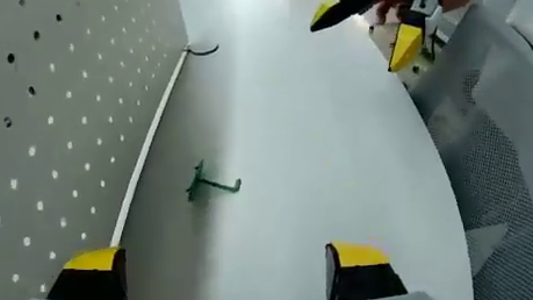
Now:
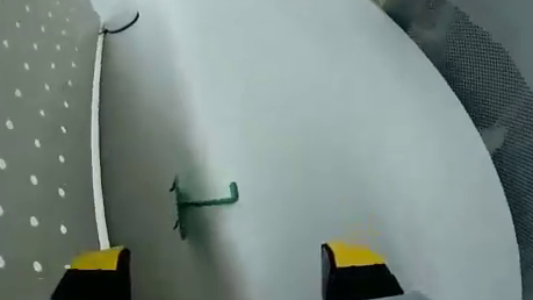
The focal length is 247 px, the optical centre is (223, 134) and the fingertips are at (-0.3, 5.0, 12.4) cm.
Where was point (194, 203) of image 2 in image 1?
[207, 182]
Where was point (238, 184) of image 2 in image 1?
[242, 181]
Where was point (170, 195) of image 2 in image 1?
[193, 171]
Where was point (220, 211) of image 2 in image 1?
[223, 193]
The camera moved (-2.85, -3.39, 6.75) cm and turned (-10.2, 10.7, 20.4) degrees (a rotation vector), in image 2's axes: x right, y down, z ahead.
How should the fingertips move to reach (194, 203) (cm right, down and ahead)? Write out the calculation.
Same point in image 1: (207, 182)
Lens distortion: small
With the camera's turn undone = (207, 182) rotated by (10.2, -10.7, -20.4) degrees = (172, 150)
Parallax in y = 150 − 203 = -53 px
Pixels from centre = 150 − 134 = 16 px
Depth = (focal length × move down − pixels from centre × move ahead) ÷ parallax = (247 × (-3.39) − 16 × 6.75) ÷ (-53) = (-837.33 − 108) ÷ (-53) = -945.33 ÷ (-53) = 17.8 cm
Right of the camera ≈ -2.2 cm
Down from the camera ≈ 5.2 cm
From the fingertips = (right, down, depth) − fingertips = (-2.2, 5.2, 17.8) − (-0.3, 5.0, 12.4) = (-1.9, 0.2, 5.4) cm
Between the fingers? no
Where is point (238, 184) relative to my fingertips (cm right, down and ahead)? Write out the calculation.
Same point in image 1: (242, 181)
Lens distortion: small
With the camera's turn undone = (242, 181) rotated by (10.2, -10.7, -20.4) degrees = (204, 136)
Parallax in y = 136 − 184 = -48 px
Pixels from centre = 136 − 134 = 2 px
Depth = (focal length × move down − pixels from centre × move ahead) ÷ parallax = (247 × (-3.39) − 2 × 6.75) ÷ (-48) = (-837.33 − 13.5) ÷ (-48) = -850.83 ÷ (-48) = 17.7 cm
Right of the camera = (x − centre x) × depth ÷ focal length = (238 − 223) × 17.7 ÷ 247 = 1.1 cm
Down from the camera = (y − centre y) × depth ÷ focal length = (184 − 134) × 17.7 ÷ 247 = 3.6 cm
From the fingertips = (right, down, depth) − fingertips = (1.1, 3.6, 17.7) − (-0.3, 5.0, 12.4) = (1.4, -1.4, 5.3) cm
Between the fingers? no
